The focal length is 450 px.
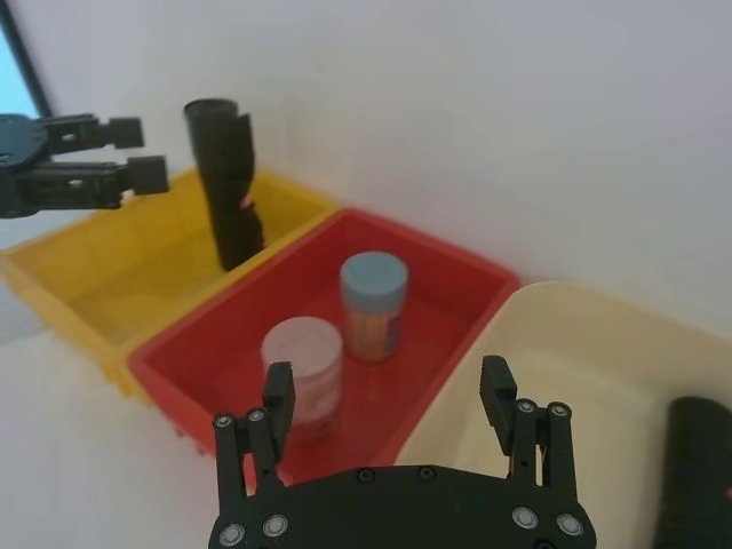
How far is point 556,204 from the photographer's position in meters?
0.338

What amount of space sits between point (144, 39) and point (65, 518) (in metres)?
0.488

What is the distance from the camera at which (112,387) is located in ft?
1.114

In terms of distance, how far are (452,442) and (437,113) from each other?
9.94 inches

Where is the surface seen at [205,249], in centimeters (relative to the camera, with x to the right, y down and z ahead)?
(-17.2, -2.6, 47.5)

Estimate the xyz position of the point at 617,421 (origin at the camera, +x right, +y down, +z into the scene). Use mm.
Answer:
(188, 111, 337)

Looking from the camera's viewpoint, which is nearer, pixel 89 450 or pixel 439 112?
pixel 89 450

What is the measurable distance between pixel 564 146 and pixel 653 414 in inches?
8.40

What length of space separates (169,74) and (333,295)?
0.338m

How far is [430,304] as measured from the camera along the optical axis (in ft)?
1.399

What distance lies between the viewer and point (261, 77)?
46.2cm

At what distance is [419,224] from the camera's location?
432 millimetres

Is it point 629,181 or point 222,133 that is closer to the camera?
point 629,181

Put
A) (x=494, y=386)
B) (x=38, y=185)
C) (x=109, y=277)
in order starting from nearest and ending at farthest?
(x=494, y=386) < (x=38, y=185) < (x=109, y=277)

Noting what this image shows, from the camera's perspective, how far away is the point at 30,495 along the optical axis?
0.285m

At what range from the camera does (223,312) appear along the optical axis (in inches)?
13.36

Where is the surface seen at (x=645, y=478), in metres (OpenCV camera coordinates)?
(0.190, 0.140, 0.304)

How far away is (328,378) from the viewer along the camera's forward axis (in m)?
0.279

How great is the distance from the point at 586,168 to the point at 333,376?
0.734 feet

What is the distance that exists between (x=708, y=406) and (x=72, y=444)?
449 millimetres

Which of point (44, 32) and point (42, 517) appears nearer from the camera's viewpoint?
point (42, 517)

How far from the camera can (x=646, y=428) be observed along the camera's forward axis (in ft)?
1.089

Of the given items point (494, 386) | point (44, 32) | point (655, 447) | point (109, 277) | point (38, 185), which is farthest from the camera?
point (44, 32)
